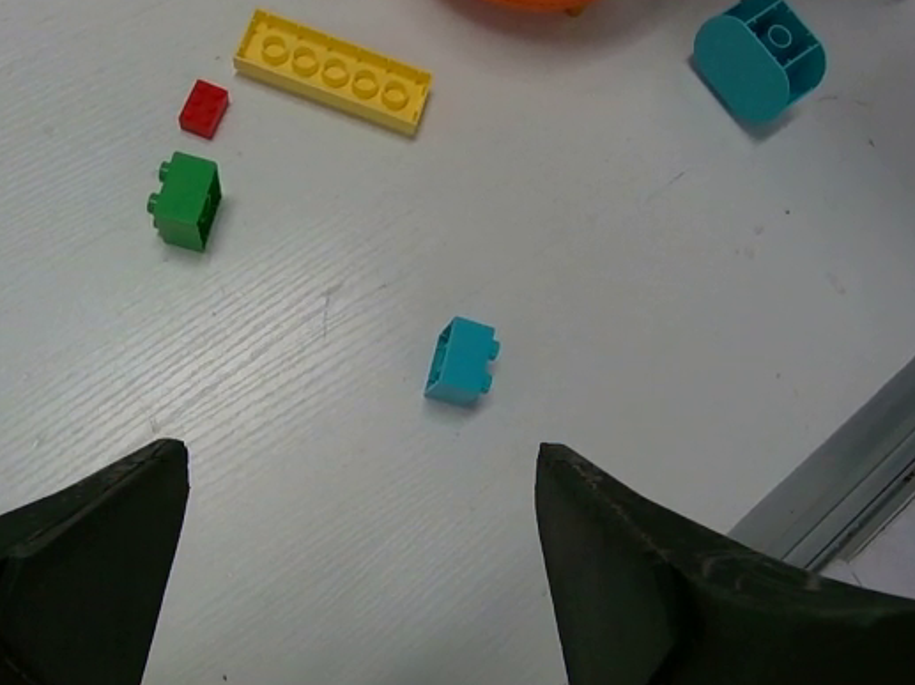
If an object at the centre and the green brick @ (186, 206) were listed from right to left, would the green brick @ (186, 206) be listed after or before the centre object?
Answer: after
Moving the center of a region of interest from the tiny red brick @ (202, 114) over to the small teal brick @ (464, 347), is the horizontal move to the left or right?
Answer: right
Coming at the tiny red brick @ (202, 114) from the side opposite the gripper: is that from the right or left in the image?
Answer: left
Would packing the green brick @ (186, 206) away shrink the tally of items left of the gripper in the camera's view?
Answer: yes
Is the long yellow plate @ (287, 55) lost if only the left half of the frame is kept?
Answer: no
